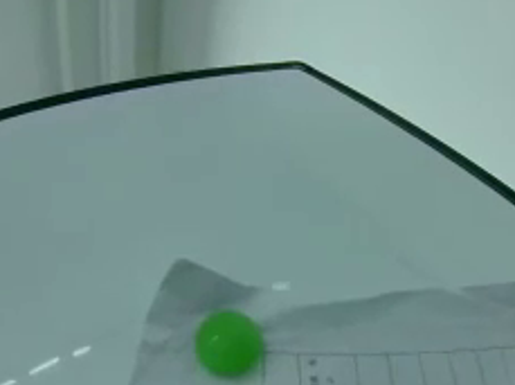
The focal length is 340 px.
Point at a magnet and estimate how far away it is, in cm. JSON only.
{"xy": [230, 343], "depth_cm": 14.5}
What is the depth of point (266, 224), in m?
0.211
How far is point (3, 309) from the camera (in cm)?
14.1
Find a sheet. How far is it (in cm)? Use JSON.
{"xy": [498, 370], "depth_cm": 15.1}
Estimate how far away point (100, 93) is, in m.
0.319
